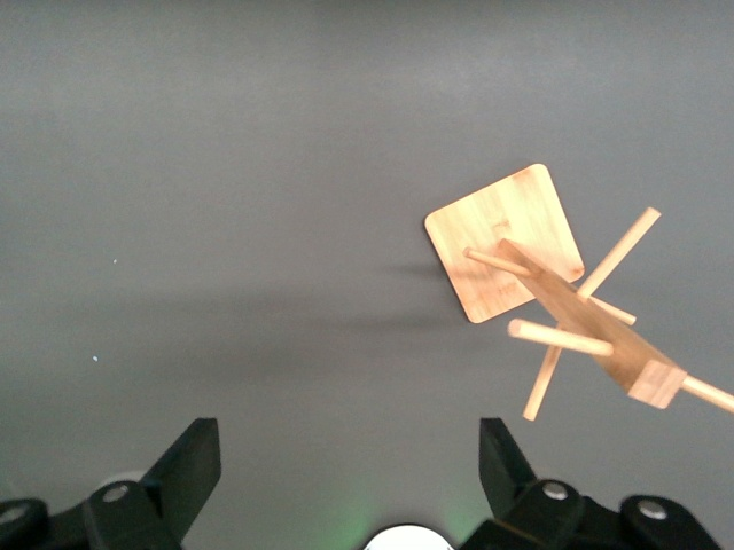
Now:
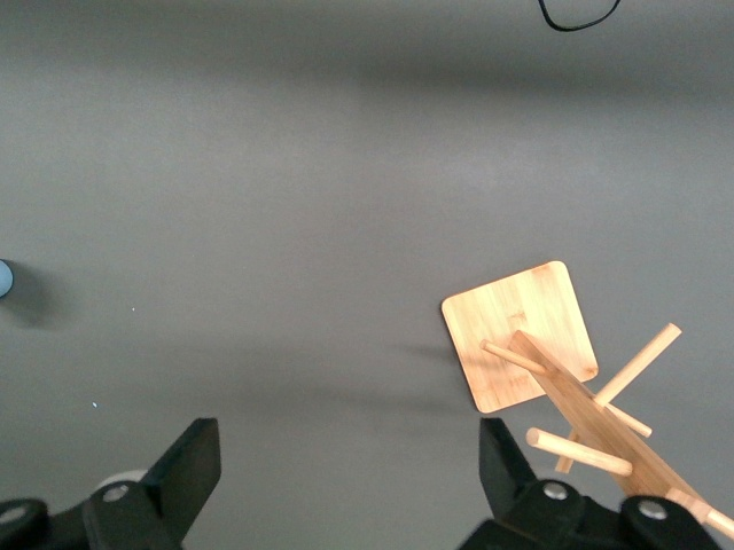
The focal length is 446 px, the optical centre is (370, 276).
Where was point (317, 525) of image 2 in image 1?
[327, 444]
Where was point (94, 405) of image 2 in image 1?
[95, 359]
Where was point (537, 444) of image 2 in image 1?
[519, 333]
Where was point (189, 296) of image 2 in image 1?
[169, 241]
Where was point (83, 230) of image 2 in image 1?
[46, 186]
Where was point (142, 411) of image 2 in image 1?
[143, 360]
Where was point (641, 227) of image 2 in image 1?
[622, 119]
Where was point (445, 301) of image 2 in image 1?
[428, 218]
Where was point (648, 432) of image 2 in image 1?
[632, 320]
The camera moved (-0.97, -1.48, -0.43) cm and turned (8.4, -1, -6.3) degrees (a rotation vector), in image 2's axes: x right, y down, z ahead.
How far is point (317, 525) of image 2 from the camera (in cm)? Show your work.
Match in image 1: (327, 444)
Lens distortion: small
Without the rotation = (327, 444) rotated by (-8.4, 1, 6.3) degrees = (309, 517)
Shift in x = 309 − 317 = -8 px, too small to triangulate
Depth ≈ 61.4 cm
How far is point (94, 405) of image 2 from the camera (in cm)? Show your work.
Match in image 1: (95, 359)
Lens distortion: small
Without the rotation = (95, 359) rotated by (-8.4, 1, 6.3) degrees = (85, 396)
Shift in x = 85 − 94 = -9 px, too small to triangulate
Depth ≈ 61.2 cm
